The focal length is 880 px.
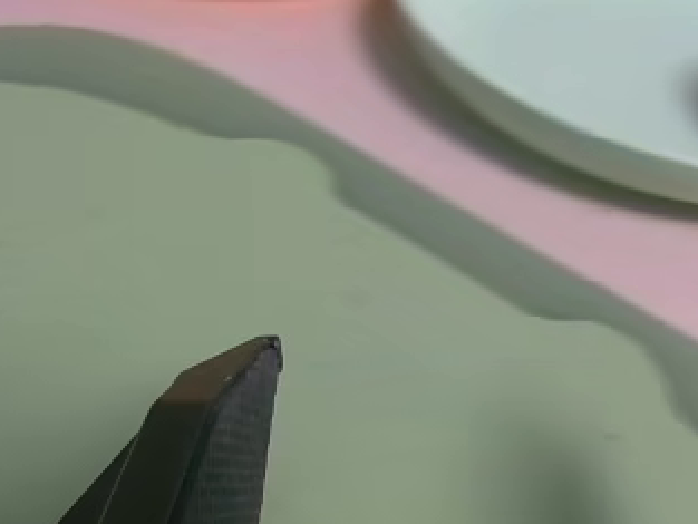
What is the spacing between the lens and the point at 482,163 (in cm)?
25.8

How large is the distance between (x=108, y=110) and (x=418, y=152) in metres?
0.087

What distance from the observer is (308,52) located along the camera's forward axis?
0.973ft

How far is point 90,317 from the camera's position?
0.199 meters

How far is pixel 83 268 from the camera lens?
8.24 inches

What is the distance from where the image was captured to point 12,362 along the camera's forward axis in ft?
0.617

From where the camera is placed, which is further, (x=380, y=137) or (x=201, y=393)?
(x=380, y=137)

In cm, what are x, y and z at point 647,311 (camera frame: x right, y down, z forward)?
(7.6, 1.2, 21.6)

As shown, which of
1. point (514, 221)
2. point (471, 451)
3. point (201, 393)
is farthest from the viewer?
point (514, 221)

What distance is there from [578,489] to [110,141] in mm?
152

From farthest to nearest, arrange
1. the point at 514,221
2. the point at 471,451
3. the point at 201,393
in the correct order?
the point at 514,221 > the point at 471,451 > the point at 201,393

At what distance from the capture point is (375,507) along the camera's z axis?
0.167m

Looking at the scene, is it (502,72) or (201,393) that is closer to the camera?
(201,393)

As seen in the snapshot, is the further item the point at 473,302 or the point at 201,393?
the point at 473,302

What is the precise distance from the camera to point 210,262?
0.703ft

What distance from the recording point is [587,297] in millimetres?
218

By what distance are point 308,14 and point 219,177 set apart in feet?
0.340

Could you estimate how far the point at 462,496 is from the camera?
0.561 feet

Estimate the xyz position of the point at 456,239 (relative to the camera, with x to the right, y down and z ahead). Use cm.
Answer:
(2.8, -0.6, 22.9)

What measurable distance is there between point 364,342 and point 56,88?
127 mm

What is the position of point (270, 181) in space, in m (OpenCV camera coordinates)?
(-0.020, -0.021, 0.239)

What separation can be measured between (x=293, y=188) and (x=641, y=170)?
93 mm

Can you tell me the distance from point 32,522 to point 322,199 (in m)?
0.109
